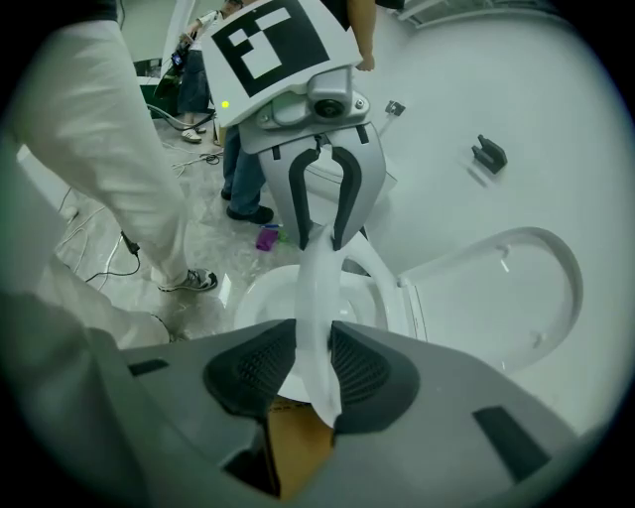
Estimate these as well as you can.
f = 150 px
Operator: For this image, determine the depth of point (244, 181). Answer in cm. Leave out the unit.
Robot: 70.4
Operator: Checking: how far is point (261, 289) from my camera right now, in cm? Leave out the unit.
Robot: 32.0
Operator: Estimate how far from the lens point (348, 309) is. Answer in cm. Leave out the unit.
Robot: 51.5
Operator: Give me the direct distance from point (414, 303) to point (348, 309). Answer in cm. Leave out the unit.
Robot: 23.0
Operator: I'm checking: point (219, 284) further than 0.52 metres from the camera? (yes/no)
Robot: yes
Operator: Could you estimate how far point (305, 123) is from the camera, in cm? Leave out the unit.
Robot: 8.8
